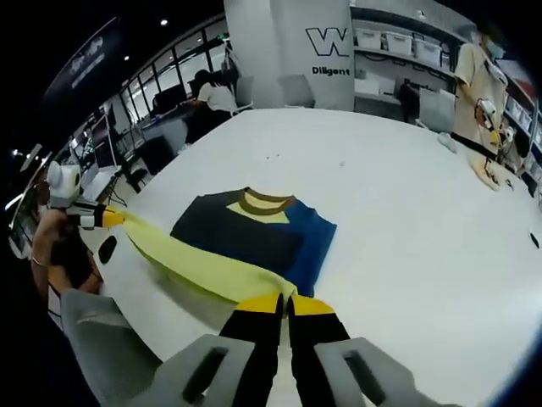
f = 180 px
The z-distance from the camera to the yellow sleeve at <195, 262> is 0.16 m.
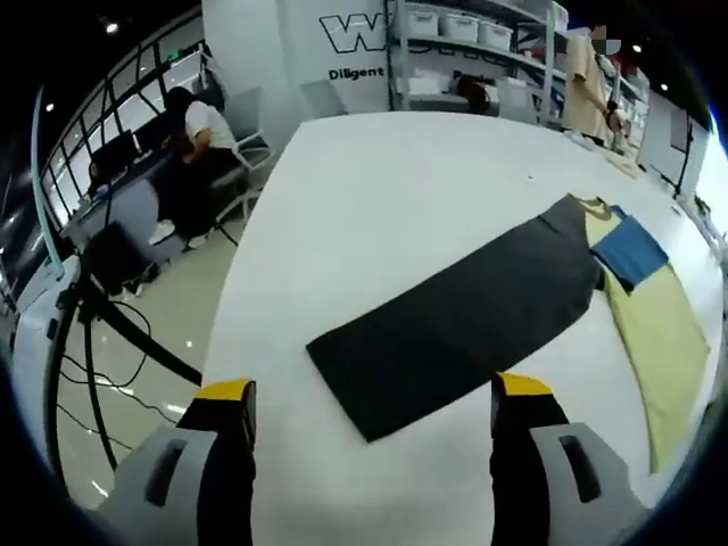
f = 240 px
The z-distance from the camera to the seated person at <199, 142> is 1.05 m.
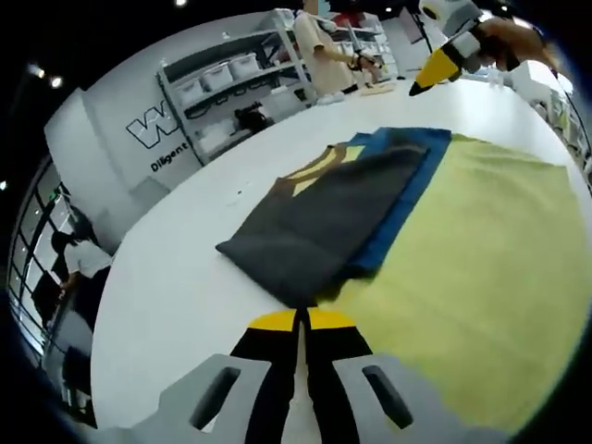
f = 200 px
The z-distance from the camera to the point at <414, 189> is 0.17 m.
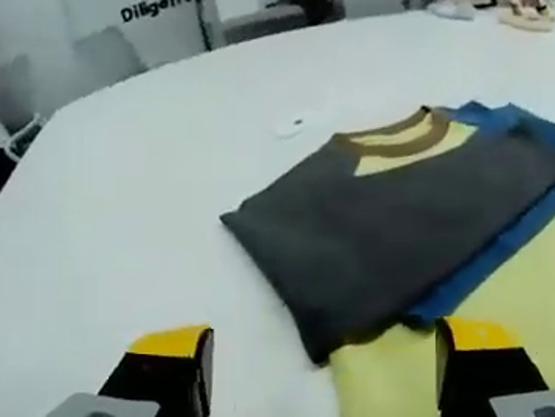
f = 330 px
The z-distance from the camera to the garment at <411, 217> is 0.22 m.
